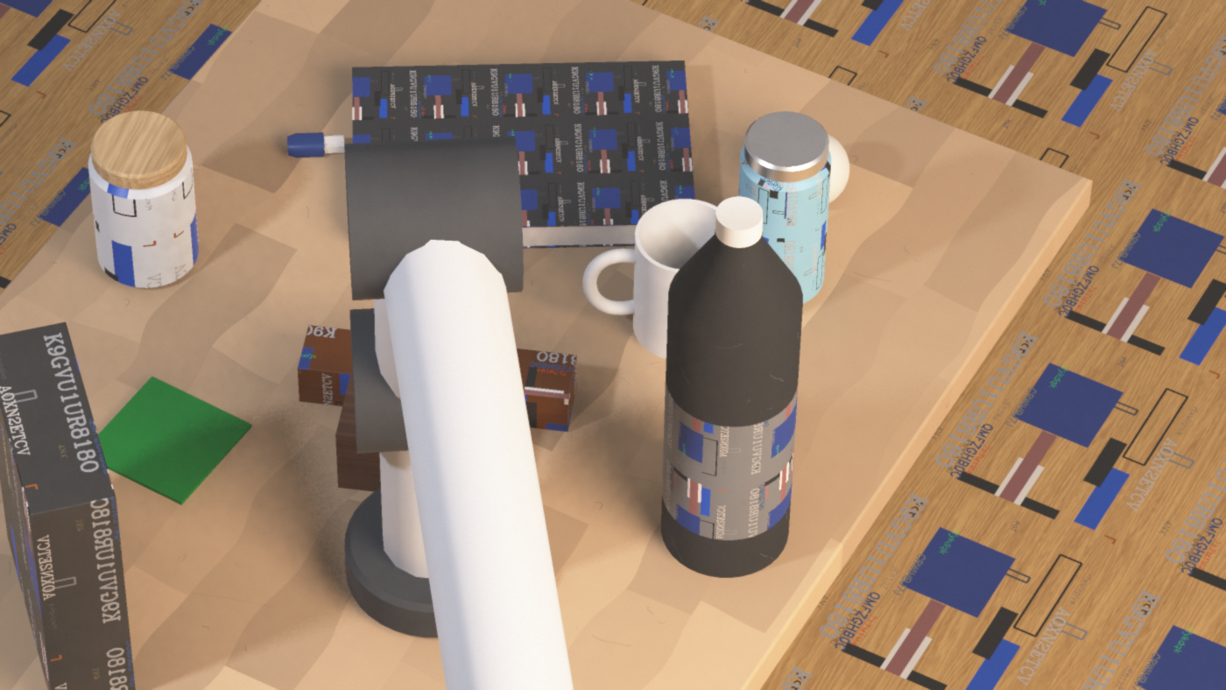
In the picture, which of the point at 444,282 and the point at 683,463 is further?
the point at 683,463

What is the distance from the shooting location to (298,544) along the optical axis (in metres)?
3.198

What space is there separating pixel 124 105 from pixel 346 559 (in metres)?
1.603

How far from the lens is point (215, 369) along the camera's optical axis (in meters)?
3.306

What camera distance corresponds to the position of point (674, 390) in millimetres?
3075

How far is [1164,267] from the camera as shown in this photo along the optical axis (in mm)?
4543

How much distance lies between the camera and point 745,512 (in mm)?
3134

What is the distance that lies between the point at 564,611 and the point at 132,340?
0.394m

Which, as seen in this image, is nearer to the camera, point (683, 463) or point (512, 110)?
point (683, 463)

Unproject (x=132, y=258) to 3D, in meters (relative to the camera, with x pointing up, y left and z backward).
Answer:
(0.061, 0.342, -3.329)

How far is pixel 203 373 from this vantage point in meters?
3.303

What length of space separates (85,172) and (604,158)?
1298 mm

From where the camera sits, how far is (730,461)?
3.093 m

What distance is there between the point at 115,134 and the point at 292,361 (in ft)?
0.667

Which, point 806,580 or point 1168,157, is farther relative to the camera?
point 1168,157

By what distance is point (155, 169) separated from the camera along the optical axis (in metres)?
3.276

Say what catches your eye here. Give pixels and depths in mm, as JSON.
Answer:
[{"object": "book", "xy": [563, 130], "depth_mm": 3440}, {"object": "tile", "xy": [169, 440], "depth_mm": 3257}]

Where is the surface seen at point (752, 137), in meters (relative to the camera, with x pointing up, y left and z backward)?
(0.145, -0.098, -3.265)
